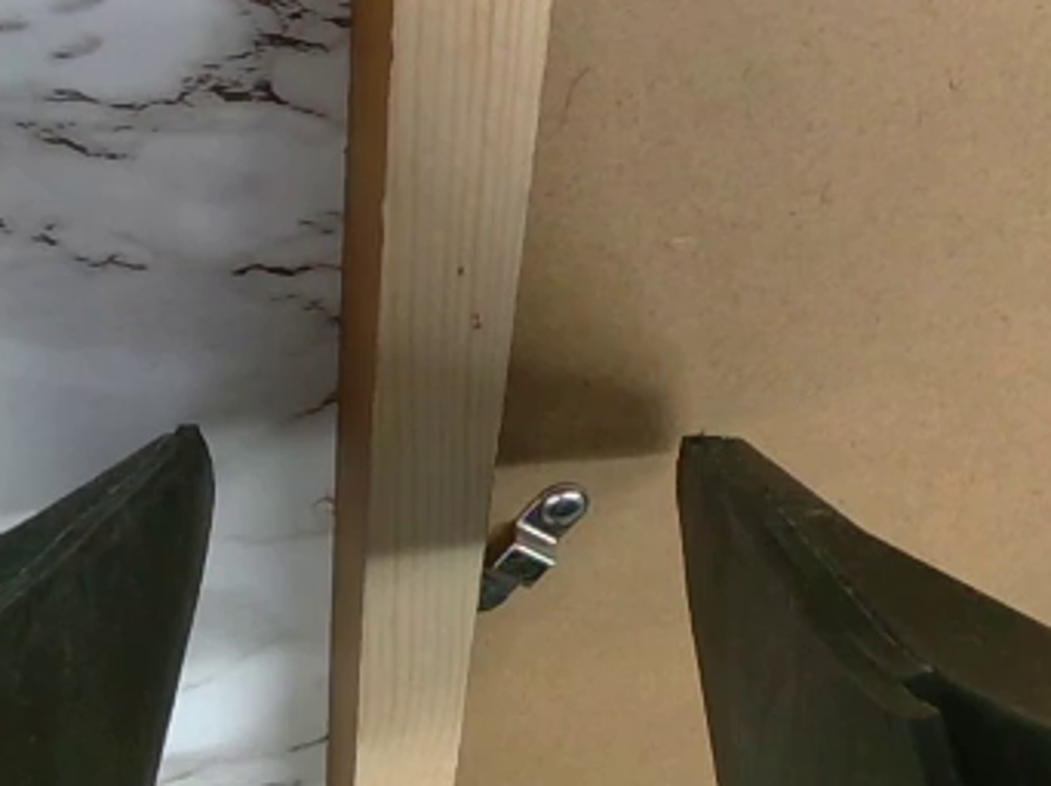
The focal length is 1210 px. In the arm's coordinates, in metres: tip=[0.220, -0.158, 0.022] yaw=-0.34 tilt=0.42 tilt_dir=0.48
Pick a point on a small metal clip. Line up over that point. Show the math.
Small metal clip: at (517, 560)
Where the gripper would land: (451, 467)
Gap right in the picture: about 0.011 m
Gap up in the picture: about -0.024 m
Picture right, in the arm's axes = (cos(yaw), sin(yaw)) = (cos(-0.34), sin(-0.34)) = (0.943, -0.333)
Picture up, in the arm's axes = (-sin(yaw), cos(yaw)) = (0.333, 0.943)
Move = gap right * picture right + gap up * picture up = 0.011 * (0.943, -0.333) + (-0.024) * (0.333, 0.943) = (0.002, -0.026) m
Goal = tip + move = (0.220, -0.158) + (0.002, -0.026) = (0.222, -0.184) m
Length of the move = sqrt(0.002^2 + (-0.026)^2) = 0.026 m
Lined up to begin with (within 0.02 m)? 0.026 >= 0.02, so no
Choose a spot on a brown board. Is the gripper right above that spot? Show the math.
Brown board: at (1009, 145)
Where the gripper would land: (451, 467)
Gap right in the picture: about 0.079 m
Gap up in the picture: about 0.030 m
Picture right, in the arm's axes = (cos(yaw), sin(yaw)) = (cos(-0.34), sin(-0.34)) = (0.943, -0.333)
Picture up, in the arm's axes = (-sin(yaw), cos(yaw)) = (0.333, 0.943)
Move = gap right * picture right + gap up * picture up = 0.079 * (0.943, -0.333) + 0.030 * (0.333, 0.943) = (0.084, 0.002) m
Goal = tip + move = (0.220, -0.158) + (0.084, 0.002) = (0.304, -0.156) m
Length of the move = sqrt(0.084^2 + 0.002^2) = 0.084 m
Lined up (within 0.02 m)? 0.084 >= 0.02, so no
